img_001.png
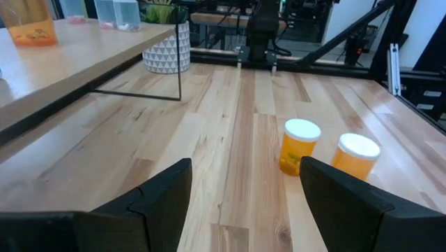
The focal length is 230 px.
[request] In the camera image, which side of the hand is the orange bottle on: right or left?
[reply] left
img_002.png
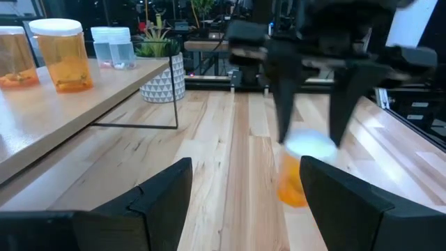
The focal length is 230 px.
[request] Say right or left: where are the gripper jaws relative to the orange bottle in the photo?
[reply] left
